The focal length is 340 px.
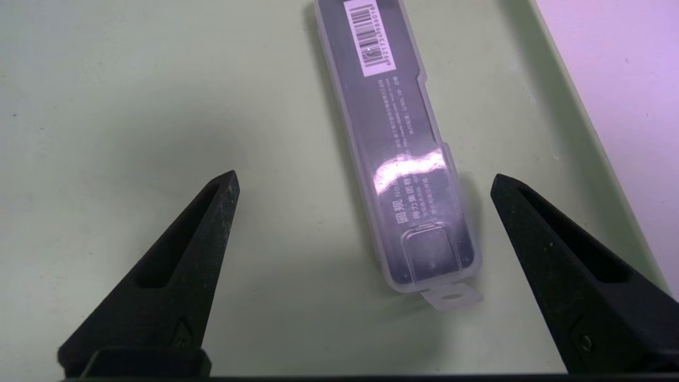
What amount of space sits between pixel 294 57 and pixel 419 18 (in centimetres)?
6.0

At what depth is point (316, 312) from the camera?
13.3 centimetres

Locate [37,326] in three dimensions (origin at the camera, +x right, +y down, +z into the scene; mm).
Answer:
(-117, 52, 132)

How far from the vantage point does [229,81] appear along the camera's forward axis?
0.149m

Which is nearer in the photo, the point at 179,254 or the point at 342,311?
the point at 179,254

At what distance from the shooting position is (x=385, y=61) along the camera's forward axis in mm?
134

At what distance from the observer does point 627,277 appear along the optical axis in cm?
7.5

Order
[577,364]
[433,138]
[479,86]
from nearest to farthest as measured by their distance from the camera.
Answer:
[577,364], [433,138], [479,86]

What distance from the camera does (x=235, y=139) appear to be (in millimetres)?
145

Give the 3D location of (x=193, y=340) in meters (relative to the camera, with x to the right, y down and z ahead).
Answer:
(-0.035, 0.035, 0.082)

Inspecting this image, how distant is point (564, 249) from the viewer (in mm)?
83

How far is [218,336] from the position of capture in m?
0.132

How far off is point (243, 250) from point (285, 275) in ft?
0.064

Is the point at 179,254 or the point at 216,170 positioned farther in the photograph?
the point at 216,170

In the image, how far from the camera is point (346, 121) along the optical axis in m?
0.136

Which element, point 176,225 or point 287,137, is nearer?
point 176,225

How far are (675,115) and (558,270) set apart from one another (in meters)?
0.126

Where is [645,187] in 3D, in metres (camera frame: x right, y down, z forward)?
(0.131, -0.003, 0.144)

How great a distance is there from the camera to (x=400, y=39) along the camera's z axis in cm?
13.6

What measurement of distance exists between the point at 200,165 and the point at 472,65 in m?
0.126

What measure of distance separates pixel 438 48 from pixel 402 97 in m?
0.040

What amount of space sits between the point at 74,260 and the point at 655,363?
180 millimetres

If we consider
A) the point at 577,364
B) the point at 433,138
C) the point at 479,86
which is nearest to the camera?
the point at 577,364
